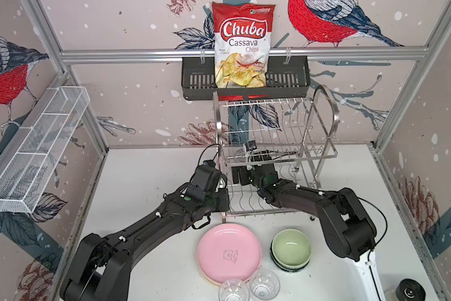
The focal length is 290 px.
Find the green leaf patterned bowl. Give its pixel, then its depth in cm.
(289, 260), 87.6 cm
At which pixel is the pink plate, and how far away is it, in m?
(227, 251), 0.908 m
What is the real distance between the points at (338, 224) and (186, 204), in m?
0.33
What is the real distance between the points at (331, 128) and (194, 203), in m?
0.43
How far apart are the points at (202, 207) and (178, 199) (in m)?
0.06
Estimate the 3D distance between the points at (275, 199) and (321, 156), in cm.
19.9
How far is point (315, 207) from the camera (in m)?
0.62
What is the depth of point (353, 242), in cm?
60.4
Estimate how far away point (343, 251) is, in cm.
59.6
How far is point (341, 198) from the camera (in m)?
0.65
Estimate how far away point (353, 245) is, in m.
0.60
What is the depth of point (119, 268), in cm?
44.2
